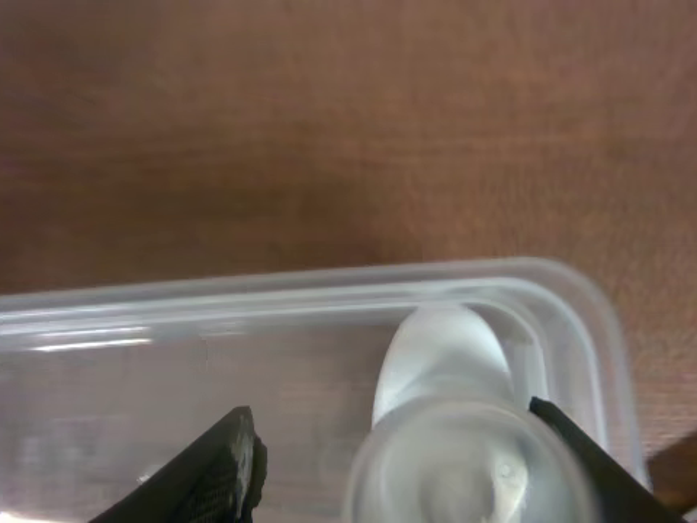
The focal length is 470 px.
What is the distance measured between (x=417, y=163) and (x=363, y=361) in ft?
0.296

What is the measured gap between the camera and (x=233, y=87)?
0.745 feet

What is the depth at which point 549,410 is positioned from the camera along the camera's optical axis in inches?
3.34

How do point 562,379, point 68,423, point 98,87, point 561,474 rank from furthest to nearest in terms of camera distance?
1. point 98,87
2. point 68,423
3. point 562,379
4. point 561,474

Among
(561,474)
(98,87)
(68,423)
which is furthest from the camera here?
(98,87)

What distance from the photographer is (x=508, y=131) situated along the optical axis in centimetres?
20.7

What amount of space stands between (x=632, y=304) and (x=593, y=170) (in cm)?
5.9

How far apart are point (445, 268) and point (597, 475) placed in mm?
142

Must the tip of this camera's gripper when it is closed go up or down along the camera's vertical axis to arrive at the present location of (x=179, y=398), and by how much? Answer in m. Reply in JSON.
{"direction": "down", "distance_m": 0.025}

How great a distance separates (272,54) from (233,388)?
6.15 inches

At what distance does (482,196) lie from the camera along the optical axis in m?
0.204

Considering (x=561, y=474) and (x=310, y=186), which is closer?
(x=561, y=474)

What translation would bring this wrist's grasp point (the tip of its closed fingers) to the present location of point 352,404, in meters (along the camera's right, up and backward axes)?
(-0.003, -0.026, -0.104)

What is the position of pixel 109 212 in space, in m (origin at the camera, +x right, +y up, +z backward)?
(-0.112, 0.023, -0.226)

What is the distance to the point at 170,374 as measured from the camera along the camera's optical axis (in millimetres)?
211

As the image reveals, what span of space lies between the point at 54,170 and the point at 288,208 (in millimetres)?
118

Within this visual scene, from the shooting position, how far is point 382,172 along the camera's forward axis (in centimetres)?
21.2

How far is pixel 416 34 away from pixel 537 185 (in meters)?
0.091

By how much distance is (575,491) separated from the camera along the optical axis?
0.067m

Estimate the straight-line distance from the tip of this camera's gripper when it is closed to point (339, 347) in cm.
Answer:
10.9

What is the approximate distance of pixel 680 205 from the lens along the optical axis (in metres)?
0.193

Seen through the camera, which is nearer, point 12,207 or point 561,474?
point 561,474

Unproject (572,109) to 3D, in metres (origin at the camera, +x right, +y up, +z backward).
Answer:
(0.100, 0.068, -0.204)

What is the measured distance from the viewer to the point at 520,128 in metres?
0.206

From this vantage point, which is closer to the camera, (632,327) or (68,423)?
(632,327)

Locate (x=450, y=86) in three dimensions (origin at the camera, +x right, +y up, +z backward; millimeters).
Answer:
(47, 80, -213)

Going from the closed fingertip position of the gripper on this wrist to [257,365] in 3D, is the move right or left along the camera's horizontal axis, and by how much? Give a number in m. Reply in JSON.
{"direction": "left", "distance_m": 0.043}
